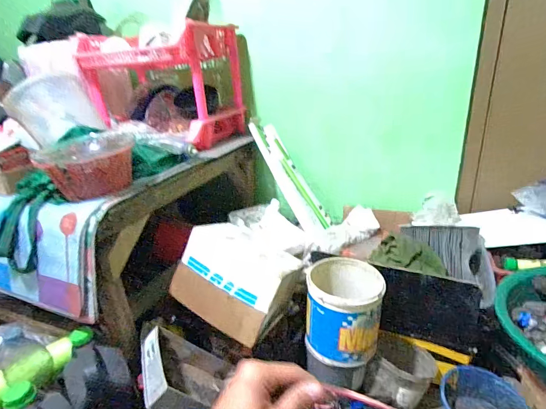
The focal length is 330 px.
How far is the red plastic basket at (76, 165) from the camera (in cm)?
76.0
